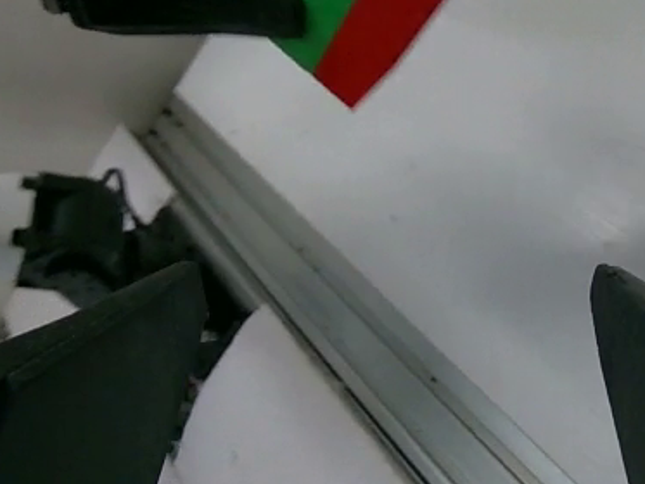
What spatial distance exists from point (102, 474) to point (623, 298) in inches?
3.63

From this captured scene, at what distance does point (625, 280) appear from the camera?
12.4 centimetres

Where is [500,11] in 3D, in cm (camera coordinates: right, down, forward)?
(12.6, -16.5, 46.3)

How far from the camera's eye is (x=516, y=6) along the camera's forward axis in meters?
0.45

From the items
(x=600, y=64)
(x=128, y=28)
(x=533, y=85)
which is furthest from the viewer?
(x=533, y=85)

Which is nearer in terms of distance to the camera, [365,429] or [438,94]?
[365,429]

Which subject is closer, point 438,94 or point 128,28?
point 128,28

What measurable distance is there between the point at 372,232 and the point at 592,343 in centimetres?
18.7

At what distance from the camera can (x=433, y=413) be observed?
413mm

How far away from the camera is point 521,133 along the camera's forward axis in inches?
16.42

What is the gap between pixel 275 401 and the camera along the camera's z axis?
0.50 metres

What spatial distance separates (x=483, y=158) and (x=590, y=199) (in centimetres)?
8.7

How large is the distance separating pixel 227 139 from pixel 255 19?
45.6 centimetres

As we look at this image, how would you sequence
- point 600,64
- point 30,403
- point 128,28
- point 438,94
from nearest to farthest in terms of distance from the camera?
point 30,403
point 128,28
point 600,64
point 438,94

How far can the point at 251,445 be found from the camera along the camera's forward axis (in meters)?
0.50

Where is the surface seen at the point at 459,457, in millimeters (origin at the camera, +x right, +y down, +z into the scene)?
(79, 123, 391)

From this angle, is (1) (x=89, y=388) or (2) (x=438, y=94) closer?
(1) (x=89, y=388)

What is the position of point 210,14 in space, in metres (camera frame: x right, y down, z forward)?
(-0.038, -0.077, 0.231)

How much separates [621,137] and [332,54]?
220 mm

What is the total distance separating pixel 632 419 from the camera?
11.7cm

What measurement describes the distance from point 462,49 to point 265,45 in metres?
0.26

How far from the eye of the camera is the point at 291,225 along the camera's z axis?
561 mm

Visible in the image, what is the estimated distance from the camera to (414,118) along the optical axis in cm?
49.2
